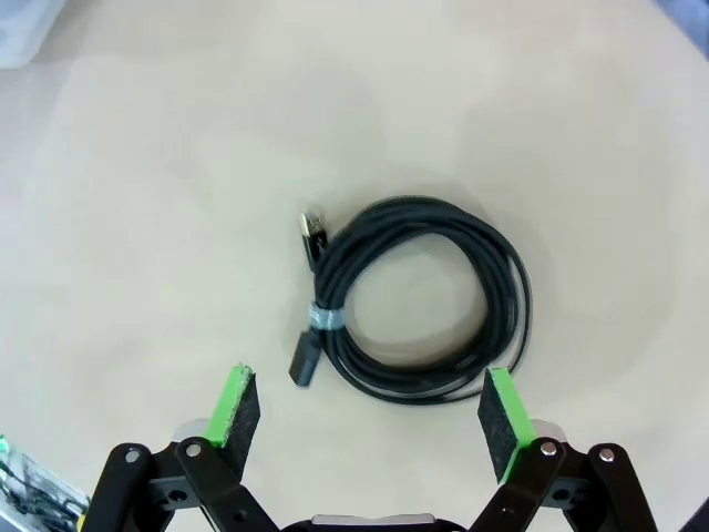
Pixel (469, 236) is 0.021 m above the table.
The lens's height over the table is 0.223 m.
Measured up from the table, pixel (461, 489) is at 0.000 m.
